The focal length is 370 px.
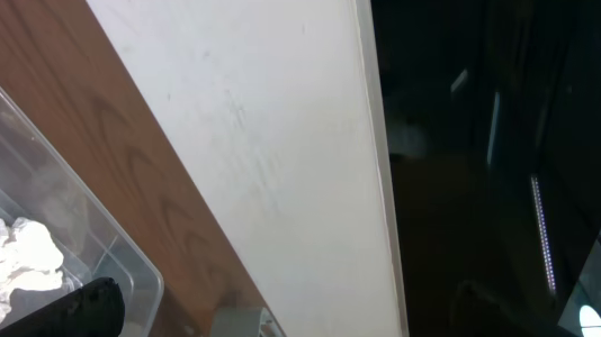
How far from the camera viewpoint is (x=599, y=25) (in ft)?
1.754

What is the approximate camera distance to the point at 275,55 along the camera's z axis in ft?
1.820

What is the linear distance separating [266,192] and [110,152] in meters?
0.318

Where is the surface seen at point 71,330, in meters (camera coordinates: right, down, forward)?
(-0.048, 0.034, 0.074)

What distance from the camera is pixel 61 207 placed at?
339 mm

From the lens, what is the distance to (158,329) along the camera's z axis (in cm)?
54.1

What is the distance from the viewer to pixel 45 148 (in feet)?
0.920

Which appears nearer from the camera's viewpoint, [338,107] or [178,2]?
[178,2]

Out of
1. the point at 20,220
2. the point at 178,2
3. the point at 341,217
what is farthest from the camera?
the point at 341,217

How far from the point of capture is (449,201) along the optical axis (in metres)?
0.765

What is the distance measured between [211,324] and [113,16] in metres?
0.571

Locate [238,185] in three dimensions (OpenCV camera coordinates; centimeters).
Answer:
(-12.7, 3.5, 73.5)

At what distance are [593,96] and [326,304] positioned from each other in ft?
2.531

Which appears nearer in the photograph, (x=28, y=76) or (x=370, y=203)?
(x=28, y=76)

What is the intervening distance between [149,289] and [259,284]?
0.616 meters

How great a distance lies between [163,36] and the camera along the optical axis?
53.6cm

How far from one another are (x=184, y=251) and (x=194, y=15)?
400 mm

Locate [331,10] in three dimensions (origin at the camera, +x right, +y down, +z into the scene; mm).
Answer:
(43, -221, 513)

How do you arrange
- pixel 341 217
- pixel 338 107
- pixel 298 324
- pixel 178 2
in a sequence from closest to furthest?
1. pixel 178 2
2. pixel 338 107
3. pixel 341 217
4. pixel 298 324

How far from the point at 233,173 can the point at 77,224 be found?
14.64 inches

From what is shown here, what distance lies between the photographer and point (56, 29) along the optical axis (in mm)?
443

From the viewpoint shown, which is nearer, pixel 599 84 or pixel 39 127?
pixel 39 127

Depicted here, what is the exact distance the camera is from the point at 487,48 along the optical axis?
55.6cm
